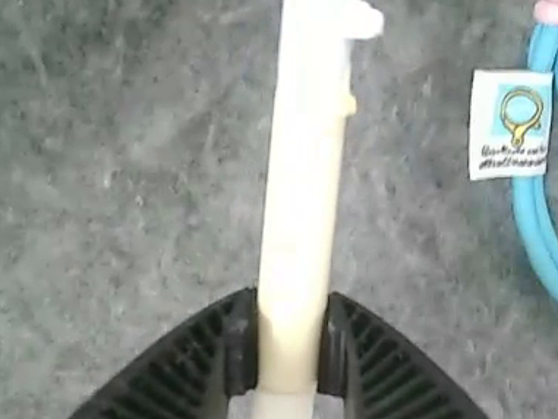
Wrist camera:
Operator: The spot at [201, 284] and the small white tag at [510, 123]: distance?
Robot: ~10.2 centimetres.
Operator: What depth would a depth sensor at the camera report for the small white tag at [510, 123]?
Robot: ~18.7 centimetres.
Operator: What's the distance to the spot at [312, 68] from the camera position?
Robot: ~11.7 centimetres.
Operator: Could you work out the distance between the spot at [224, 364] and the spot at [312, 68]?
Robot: ~5.4 centimetres.
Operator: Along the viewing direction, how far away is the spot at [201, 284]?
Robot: ~19.6 centimetres.
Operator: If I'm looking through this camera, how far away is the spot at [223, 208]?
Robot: ~19.1 centimetres.
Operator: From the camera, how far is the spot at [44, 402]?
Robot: ~20.1 centimetres.
